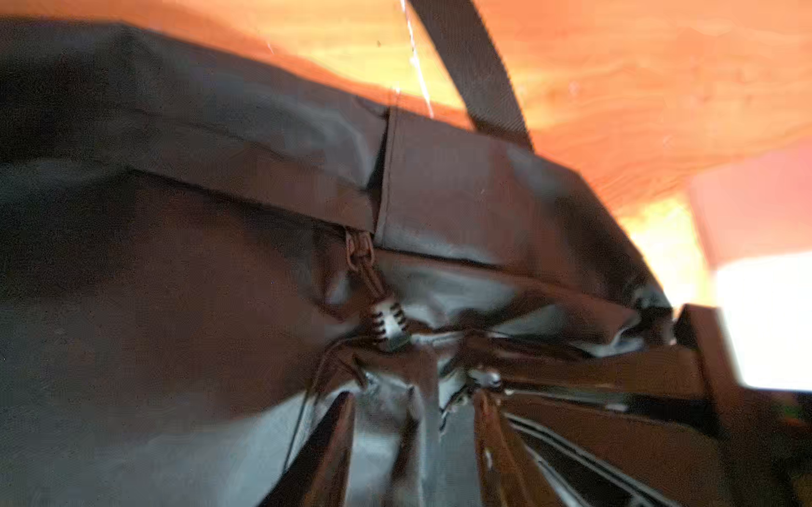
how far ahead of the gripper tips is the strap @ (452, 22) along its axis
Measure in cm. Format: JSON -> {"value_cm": 11.1}
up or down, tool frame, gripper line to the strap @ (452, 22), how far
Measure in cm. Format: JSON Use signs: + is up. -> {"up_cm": 11.7}
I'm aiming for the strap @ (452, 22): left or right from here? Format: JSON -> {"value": "right"}
